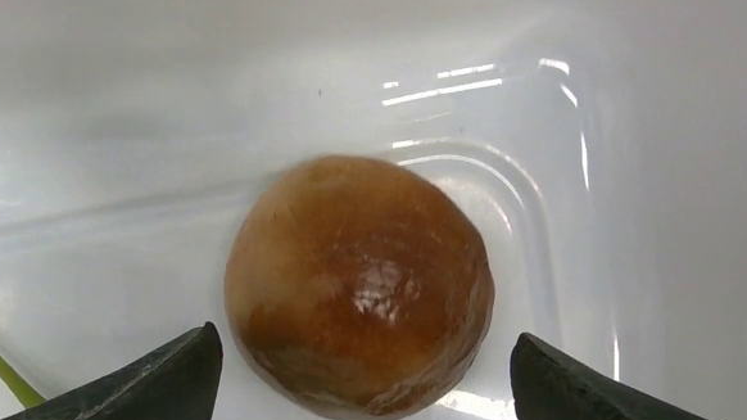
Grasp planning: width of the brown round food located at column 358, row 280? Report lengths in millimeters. 68 mm
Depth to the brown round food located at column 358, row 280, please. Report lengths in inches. 4.9 in
